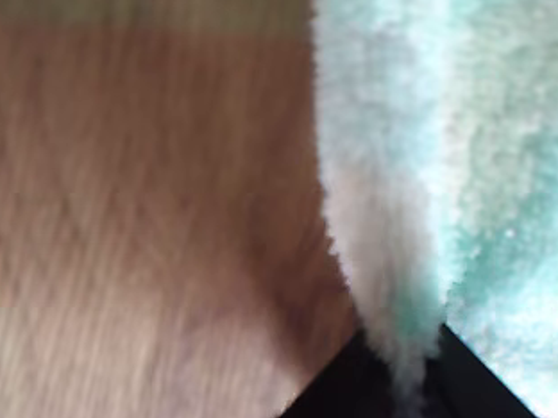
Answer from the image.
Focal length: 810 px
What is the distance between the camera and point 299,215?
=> ~0.121 metres
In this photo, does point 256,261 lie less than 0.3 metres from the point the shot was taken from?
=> yep
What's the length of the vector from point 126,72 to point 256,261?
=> ~0.034 metres
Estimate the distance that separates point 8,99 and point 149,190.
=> ~0.021 metres
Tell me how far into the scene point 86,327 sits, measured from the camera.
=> ~0.121 metres
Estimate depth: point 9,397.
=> ~0.123 metres
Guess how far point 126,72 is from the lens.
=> ~0.109 metres
